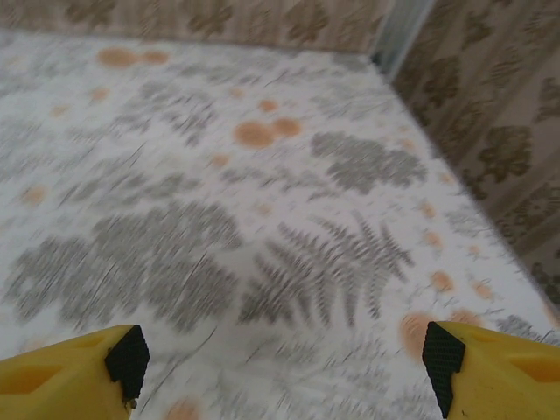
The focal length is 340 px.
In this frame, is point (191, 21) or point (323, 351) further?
point (191, 21)

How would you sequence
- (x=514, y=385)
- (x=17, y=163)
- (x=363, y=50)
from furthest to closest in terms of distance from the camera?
(x=363, y=50) → (x=17, y=163) → (x=514, y=385)

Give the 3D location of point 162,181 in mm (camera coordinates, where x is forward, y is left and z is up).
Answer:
(286, 101, 24)

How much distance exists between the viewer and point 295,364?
221 mm

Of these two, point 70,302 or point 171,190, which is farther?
point 171,190

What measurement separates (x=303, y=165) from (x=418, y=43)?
1.058ft

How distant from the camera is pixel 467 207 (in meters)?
0.352

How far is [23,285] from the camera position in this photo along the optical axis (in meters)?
0.213

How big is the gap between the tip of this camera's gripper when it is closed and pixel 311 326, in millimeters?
154

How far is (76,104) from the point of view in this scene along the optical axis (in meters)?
0.319

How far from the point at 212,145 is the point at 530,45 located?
34.6 centimetres

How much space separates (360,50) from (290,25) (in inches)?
5.09

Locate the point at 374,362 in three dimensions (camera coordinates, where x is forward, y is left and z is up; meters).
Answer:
(0.233, -0.063, -0.105)

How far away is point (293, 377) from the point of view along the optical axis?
216 mm

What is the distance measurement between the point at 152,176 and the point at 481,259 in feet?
0.995

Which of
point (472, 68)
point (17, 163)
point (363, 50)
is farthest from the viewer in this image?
point (363, 50)

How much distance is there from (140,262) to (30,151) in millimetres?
139

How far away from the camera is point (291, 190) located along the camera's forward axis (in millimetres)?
313

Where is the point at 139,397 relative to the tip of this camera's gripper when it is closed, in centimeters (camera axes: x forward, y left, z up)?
(9.8, 8.2, -7.1)

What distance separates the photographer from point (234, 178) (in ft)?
1.006

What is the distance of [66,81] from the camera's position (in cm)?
33.4

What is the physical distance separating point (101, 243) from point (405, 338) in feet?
0.755

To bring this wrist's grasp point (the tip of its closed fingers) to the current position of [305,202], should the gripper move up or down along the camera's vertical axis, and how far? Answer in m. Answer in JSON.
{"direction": "up", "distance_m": 0.042}

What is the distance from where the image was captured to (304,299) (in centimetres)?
25.0

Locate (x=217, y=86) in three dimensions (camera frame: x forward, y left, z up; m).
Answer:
(0.384, 0.074, 0.139)

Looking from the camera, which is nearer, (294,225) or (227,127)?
(294,225)

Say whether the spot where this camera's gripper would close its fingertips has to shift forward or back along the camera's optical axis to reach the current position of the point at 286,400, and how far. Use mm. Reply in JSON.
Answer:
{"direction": "forward", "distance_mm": 113}
